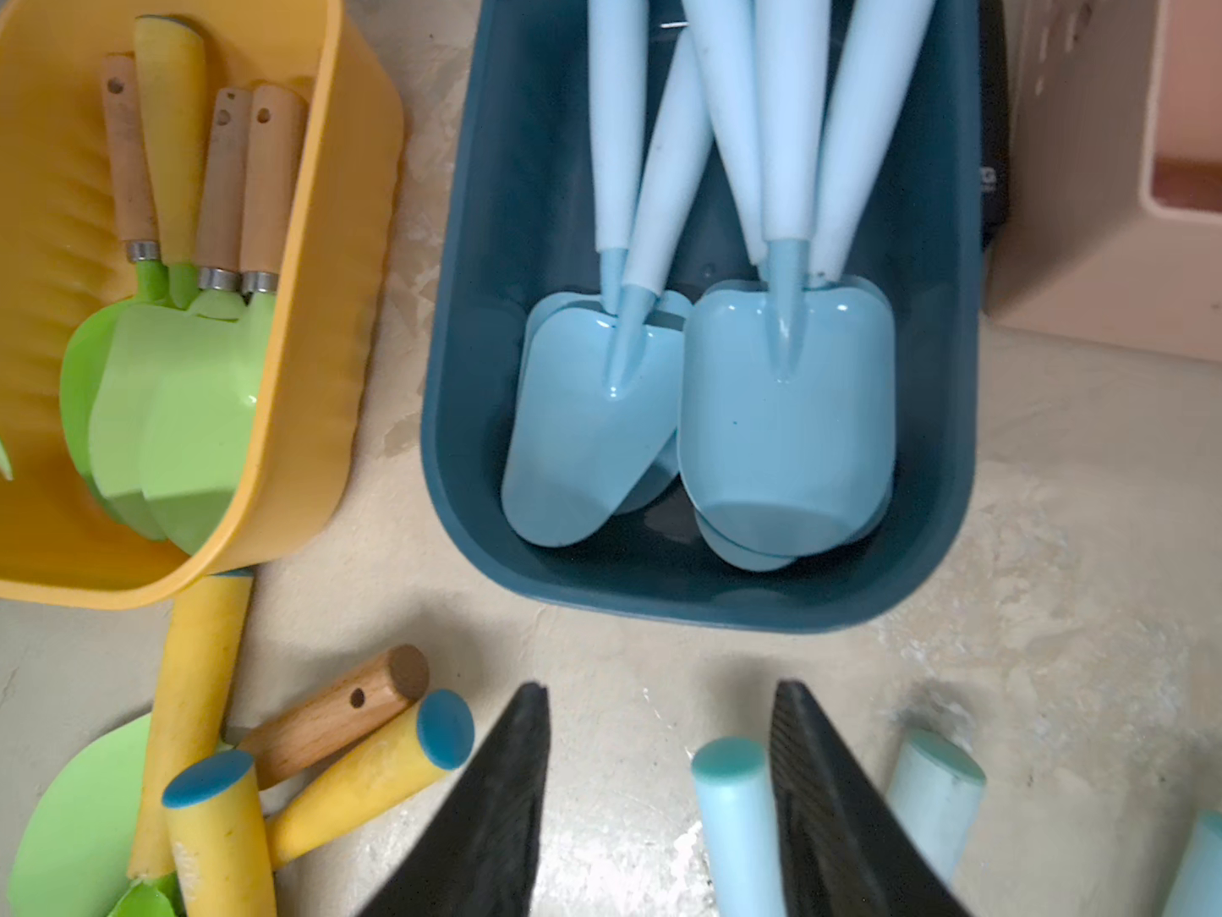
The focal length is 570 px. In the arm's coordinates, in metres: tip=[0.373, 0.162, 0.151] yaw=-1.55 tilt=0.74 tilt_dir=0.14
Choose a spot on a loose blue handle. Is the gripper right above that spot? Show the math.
Loose blue handle: at (731, 816)
Spot straight below the gripper: (699, 640)
Error right in the picture ≈ 0.011 m
Error up in the picture ≈ -0.045 m
Picture right, in the arm's axes = (cos(yaw), sin(yaw)) = (cos(-1.55), sin(-1.55)) = (0.021, -1.000)
Picture up, in the arm's axes = (-sin(yaw), cos(yaw)) = (1.000, 0.021)
Move = error right × picture right + error up × picture up = 0.011 × (0.021, -1.000) + (-0.045) × (1.000, 0.021) = (-0.045, -0.012) m
Target = tip + move = (0.373, 0.162) + (-0.045, -0.012) = (0.328, 0.150) m
Distance to move = √((-0.045)² + (-0.012)²) = 0.047 m
Lined up (within 0.02 m)? 0.047 ≥ 0.02, so no
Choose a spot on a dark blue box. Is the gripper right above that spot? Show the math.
Dark blue box: at (473, 254)
Spot straight below the gripper: (699, 640)
Error right in the picture ≈ -0.074 m
Error up in the picture ≈ 0.123 m
Picture right, in the arm's axes = (cos(yaw), sin(yaw)) = (cos(-1.55), sin(-1.55)) = (0.021, -1.000)
Picture up, in the arm's axes = (-sin(yaw), cos(yaw)) = (1.000, 0.021)
Move = error right × picture right + error up × picture up = -0.074 × (0.021, -1.000) + 0.123 × (1.000, 0.021) = (0.121, 0.077) m
Target = tip + move = (0.373, 0.162) + (0.121, 0.077) = (0.494, 0.239) m
Distance to move = √(0.121² + 0.077²) = 0.143 m
Lined up (within 0.02 m)? 0.143 ≥ 0.02, so no
